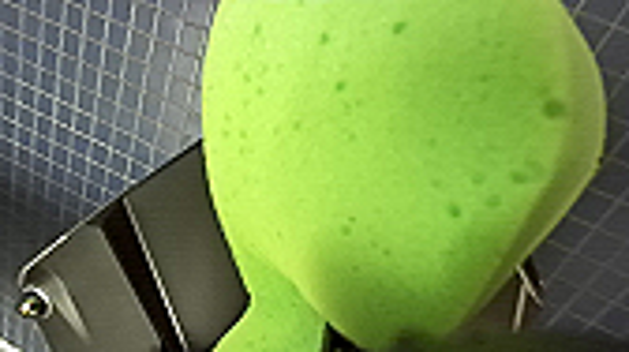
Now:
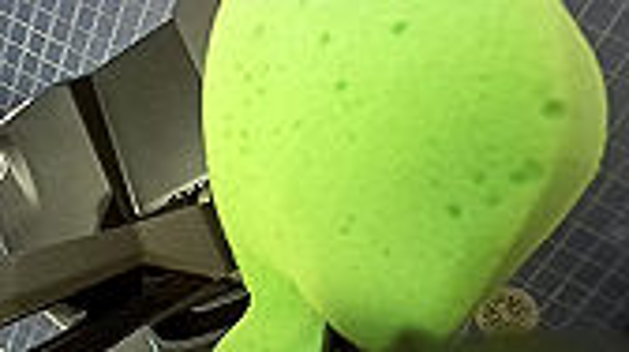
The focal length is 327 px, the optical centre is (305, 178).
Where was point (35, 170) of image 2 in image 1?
[82, 308]
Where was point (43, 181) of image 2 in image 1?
[91, 320]
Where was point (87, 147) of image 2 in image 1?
[131, 294]
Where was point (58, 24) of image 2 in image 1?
[82, 94]
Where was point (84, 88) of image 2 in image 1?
[117, 220]
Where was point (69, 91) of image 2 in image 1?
[103, 234]
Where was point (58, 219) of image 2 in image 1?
out of view
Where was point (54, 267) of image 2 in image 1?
out of view
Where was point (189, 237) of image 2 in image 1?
out of view
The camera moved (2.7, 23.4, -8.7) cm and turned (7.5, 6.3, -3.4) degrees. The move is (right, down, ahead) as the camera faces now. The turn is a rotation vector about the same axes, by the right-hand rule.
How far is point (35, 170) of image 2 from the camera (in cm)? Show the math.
Match in image 1: (82, 308)
Lens distortion: small
Corrected for the turn = (82, 308) rotated by (-7.5, -6.3, 3.4) degrees = (-3, 359)
Disparity in y = 359 - 170 = 189 px
Pixels from centre = 359 - 178 = 181 px
Depth = (focal length × move down - pixels from centre × move ahead) / disparity = (327 × 23.4 - 181 × (-8.7)) / 189 = (7651.8 - (-1574.7)) / 189 = 9226.5 / 189 = 48.8 cm
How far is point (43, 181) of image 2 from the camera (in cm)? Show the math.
Match in image 1: (91, 320)
Lens distortion: small
Corrected for the turn = (91, 320) rotated by (-7.5, -6.3, 3.4) degrees = (6, 374)
Disparity in y = 374 - 181 = 193 px
Pixels from centre = 374 - 178 = 196 px
Depth = (focal length × move down - pixels from centre × move ahead) / disparity = (327 × 23.4 - 196 × (-8.7)) / 193 = (7651.8 - (-1705.2)) / 193 = 9357 / 193 = 48.5 cm
